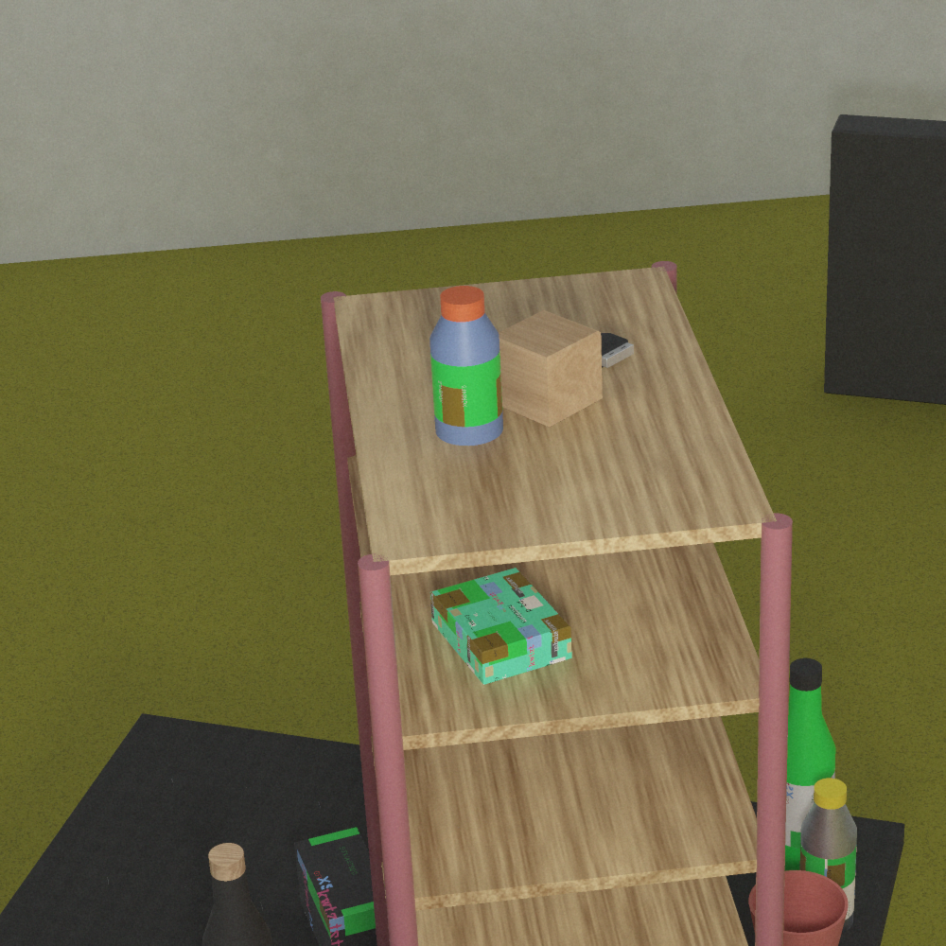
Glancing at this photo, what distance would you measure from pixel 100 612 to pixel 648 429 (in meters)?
2.45

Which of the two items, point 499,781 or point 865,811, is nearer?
point 499,781

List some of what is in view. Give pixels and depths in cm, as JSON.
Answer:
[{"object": "bottle", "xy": [465, 370], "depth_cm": 163.5}]

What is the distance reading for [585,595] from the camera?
1.75m

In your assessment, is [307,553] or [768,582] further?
[307,553]

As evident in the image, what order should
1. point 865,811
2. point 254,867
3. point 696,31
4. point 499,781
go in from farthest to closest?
point 696,31
point 865,811
point 254,867
point 499,781

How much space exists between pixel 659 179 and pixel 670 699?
3.75m

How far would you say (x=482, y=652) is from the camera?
1642mm

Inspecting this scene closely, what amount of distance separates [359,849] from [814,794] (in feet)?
1.42

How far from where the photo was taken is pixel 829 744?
89.42 inches

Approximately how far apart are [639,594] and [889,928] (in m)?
1.62

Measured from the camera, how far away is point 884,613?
152.55 inches

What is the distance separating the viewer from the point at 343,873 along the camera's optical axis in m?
2.26

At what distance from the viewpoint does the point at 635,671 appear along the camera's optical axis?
5.451 ft

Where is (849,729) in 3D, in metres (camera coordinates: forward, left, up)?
(3.607, -0.567, -0.386)

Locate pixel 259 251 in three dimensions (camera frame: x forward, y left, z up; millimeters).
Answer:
(5219, 464, 483)

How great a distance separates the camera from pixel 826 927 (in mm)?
2222

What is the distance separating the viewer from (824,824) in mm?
2206
